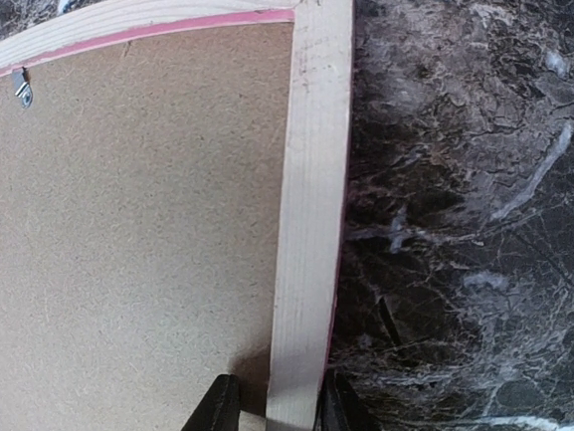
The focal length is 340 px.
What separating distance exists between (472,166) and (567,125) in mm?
38

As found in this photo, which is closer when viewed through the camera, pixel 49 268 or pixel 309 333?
pixel 309 333

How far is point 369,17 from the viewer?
0.290 ft

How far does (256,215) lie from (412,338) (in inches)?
2.35

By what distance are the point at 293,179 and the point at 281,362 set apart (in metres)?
0.050

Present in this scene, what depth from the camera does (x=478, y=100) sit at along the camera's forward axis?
84 mm

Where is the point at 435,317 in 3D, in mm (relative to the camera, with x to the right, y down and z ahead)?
(44, 30, 92)

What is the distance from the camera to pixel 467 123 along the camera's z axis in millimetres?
85

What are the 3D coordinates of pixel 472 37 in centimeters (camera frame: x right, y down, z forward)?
(5.6, -5.3, 8.2)

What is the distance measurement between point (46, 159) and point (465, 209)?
14.8cm

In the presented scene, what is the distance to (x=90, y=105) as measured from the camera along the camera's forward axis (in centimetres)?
10.4

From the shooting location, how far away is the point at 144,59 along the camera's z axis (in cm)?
9.9

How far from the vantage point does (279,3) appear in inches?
3.43

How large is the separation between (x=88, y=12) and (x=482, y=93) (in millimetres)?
138

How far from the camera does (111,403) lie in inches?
4.36

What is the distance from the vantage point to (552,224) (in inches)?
3.21

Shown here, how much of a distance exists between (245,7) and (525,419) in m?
0.168

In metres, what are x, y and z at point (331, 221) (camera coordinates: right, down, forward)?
(0.011, 0.001, 0.085)

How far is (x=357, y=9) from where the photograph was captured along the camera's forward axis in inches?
3.49

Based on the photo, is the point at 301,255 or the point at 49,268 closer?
the point at 301,255
